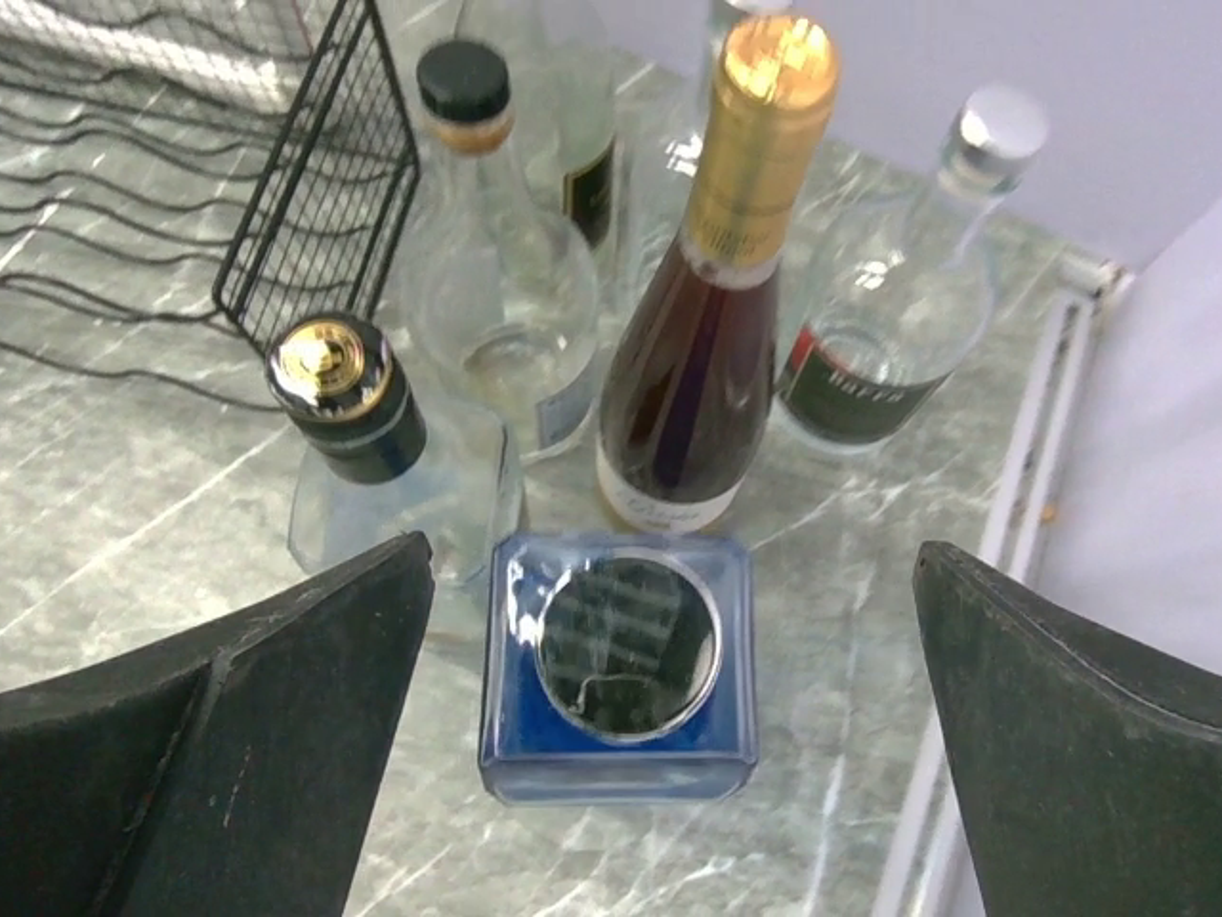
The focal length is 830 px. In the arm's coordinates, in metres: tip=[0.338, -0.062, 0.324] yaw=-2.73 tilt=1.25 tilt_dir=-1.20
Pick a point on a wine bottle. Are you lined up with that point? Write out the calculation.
Wine bottle: at (682, 411)
Spot straight below the gripper: (615, 709)
Offset right in the image ≈ 0.017 m
Offset up in the image ≈ 0.093 m
Image right, in the arm's axes = (cos(yaw), sin(yaw)) = (cos(-2.73), sin(-2.73)) = (-0.916, -0.400)
Image up, in the arm's axes = (-sin(yaw), cos(yaw)) = (0.400, -0.916)
Move = offset right × image right + offset up × image up = 0.017 × (-0.916, -0.400) + 0.093 × (0.400, -0.916) = (0.022, -0.092) m
Goal = tip + move = (0.338, -0.062) + (0.022, -0.092) = (0.360, -0.154) m
Distance to move = √(0.022² + (-0.092)²) = 0.095 m
Lined up (within 0.02 m)? 0.095 ≥ 0.02, so no
